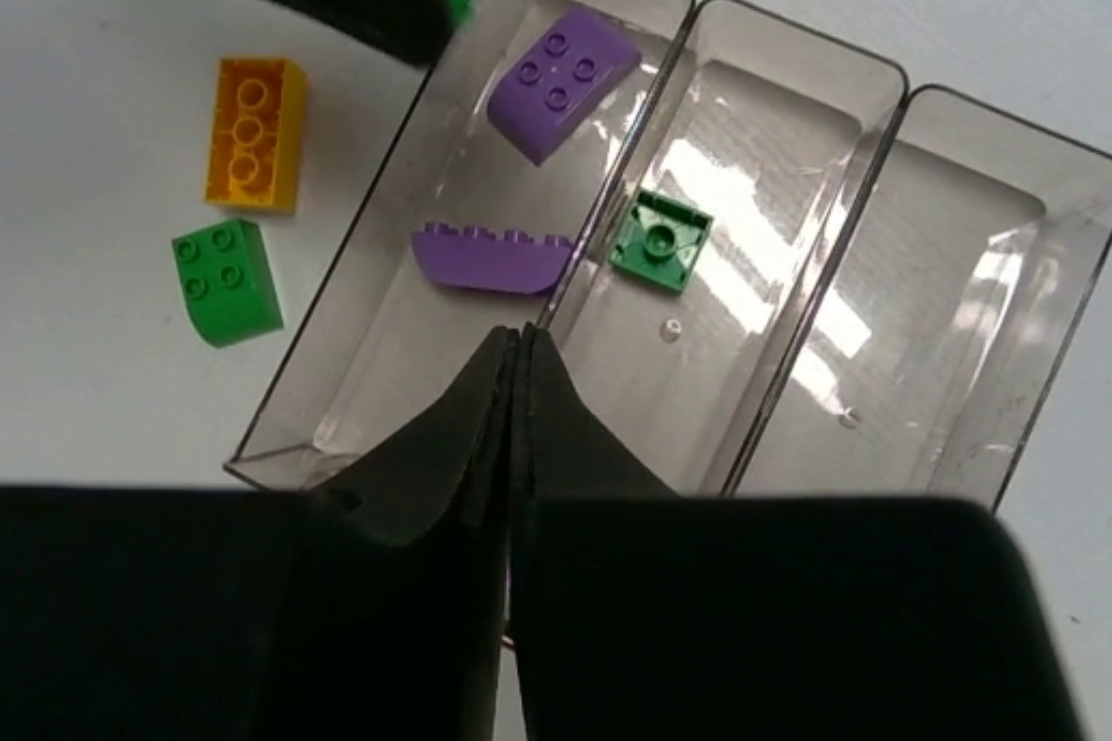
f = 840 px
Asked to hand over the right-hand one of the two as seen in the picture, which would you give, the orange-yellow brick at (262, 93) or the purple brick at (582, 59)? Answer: the purple brick
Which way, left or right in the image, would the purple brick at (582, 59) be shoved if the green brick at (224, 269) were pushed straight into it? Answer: right
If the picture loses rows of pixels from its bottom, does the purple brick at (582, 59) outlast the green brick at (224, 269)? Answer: yes
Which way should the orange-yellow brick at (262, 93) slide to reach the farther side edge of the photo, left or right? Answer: right
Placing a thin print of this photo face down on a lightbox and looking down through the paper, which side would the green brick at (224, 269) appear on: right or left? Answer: right
